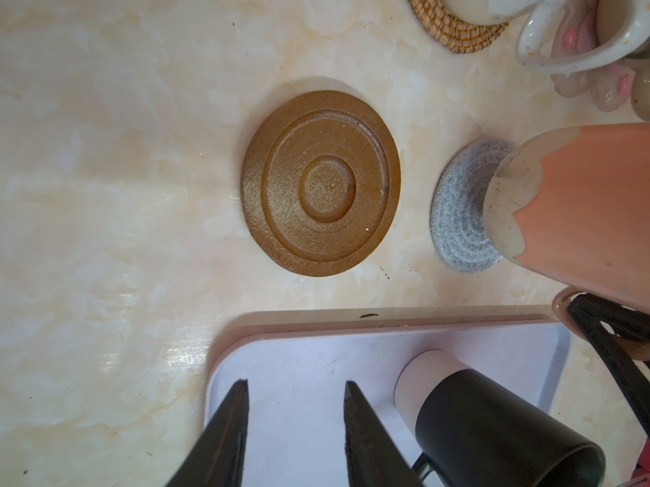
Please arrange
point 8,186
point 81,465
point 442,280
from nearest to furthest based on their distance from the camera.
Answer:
point 8,186, point 81,465, point 442,280

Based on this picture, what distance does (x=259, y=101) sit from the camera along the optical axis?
156 mm

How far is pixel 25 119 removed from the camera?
11.4cm

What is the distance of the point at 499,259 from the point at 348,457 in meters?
0.234

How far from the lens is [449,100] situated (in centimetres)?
21.2

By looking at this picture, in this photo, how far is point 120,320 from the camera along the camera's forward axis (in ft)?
0.491

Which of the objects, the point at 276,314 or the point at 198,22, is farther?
the point at 276,314

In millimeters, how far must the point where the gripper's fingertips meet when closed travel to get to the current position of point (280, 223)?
98

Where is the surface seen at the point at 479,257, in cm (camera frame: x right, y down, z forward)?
(13.1, 1.1, 25.2)

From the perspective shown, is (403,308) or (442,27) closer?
(442,27)

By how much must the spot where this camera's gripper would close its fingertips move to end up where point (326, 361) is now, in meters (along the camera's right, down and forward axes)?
(0.011, 0.037, 0.121)

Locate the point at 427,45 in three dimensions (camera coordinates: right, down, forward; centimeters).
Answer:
(6.9, -12.7, 19.4)

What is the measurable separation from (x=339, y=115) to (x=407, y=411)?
0.221m

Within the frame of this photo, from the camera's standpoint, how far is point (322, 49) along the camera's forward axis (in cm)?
16.5

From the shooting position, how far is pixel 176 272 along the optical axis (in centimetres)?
15.7

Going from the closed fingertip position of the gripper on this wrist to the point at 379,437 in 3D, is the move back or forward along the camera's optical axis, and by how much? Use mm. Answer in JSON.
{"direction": "back", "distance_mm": 24}

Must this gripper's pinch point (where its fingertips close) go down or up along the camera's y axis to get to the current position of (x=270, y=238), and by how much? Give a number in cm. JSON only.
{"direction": "up", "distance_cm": 5.2}

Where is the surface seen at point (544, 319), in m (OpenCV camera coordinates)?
(0.228, 0.075, 0.315)

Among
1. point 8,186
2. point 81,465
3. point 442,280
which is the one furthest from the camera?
point 442,280

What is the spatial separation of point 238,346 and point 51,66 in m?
0.168

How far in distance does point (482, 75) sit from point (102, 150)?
261 mm

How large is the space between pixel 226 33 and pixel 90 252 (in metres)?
0.134

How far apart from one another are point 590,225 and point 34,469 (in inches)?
13.18

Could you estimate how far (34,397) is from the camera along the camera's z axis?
0.458ft

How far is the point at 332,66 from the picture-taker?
0.170 meters

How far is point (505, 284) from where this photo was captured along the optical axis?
286 millimetres

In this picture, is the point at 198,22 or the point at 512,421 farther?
the point at 512,421
